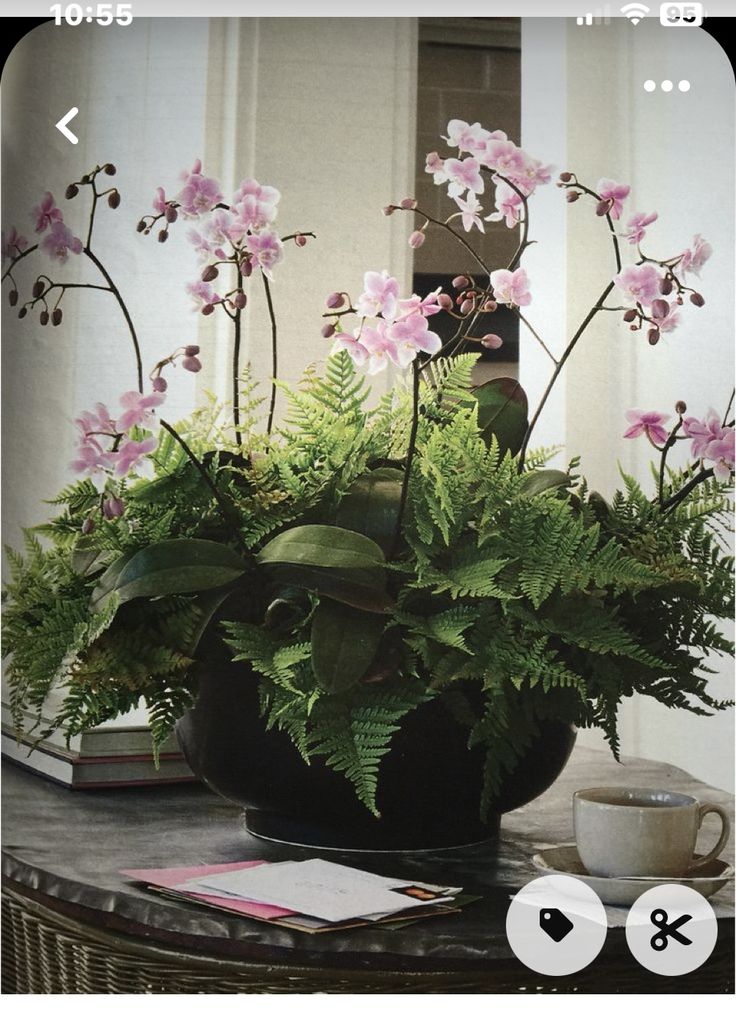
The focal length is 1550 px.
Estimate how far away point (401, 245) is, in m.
1.482
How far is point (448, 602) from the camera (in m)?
1.294
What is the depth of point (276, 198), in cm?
147.1
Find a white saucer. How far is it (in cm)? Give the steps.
Pixel: (629, 886)
Endpoints: (532, 862), (725, 884)
Size in the image = √((725 − 532)² + (884 − 862)²) = 194 px
Real size ≈ 15.4 cm
Depth = focal length × real size ÷ size in the image = 1550 × 15.4 ÷ 194 = 123.0 cm
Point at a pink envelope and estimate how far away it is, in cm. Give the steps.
Pixel: (215, 900)
Endpoints: (120, 872), (292, 910)
Size in the image = √((292 − 120)² + (910 − 872)²) = 176 px
Real size ≈ 13.8 cm
Depth = focal length × real size ÷ size in the image = 1550 × 13.8 ÷ 176 = 121.5 cm
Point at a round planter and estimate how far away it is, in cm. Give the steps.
Pixel: (329, 800)
Endpoints: (183, 748), (539, 794)
Size in the image = √((539 − 183)² + (794 − 748)²) = 359 px
Real size ≈ 30.1 cm
Depth = focal length × real size ÷ size in the image = 1550 × 30.1 ÷ 359 = 130.0 cm
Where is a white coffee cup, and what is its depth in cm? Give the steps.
Pixel: (642, 831)
Endpoints: (575, 827), (727, 837)
Size in the image = √((727 − 575)² + (837 − 827)²) = 152 px
Real size ≈ 12.0 cm
Depth = focal length × real size ÷ size in the image = 1550 × 12.0 ÷ 152 = 122.4 cm
